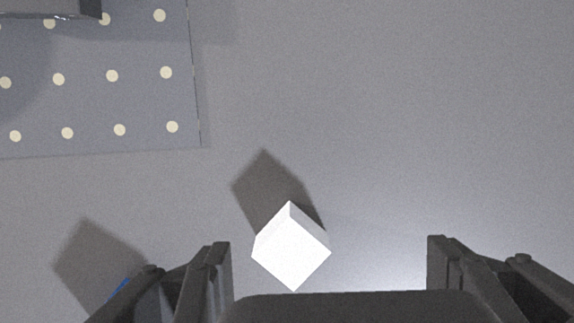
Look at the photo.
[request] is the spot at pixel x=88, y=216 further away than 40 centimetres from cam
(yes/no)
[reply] no
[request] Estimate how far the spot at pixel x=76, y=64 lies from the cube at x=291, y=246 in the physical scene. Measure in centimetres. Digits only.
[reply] 16.8
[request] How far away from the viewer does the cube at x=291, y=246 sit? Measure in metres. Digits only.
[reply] 0.251
